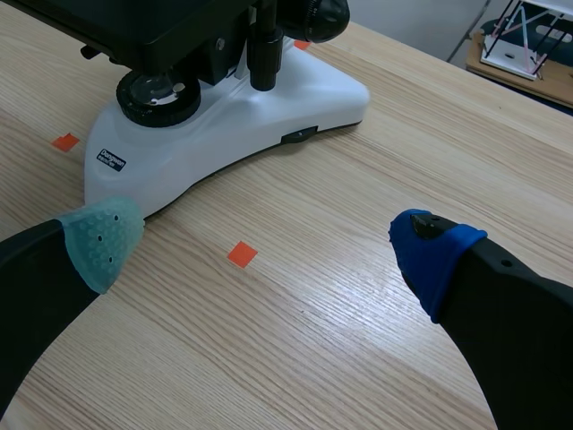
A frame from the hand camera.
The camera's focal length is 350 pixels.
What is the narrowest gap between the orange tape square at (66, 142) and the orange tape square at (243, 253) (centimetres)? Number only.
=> 19.5
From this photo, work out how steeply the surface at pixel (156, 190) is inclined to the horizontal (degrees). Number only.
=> 74
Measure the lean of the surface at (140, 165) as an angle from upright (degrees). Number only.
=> 69
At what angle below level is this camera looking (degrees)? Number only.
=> 59
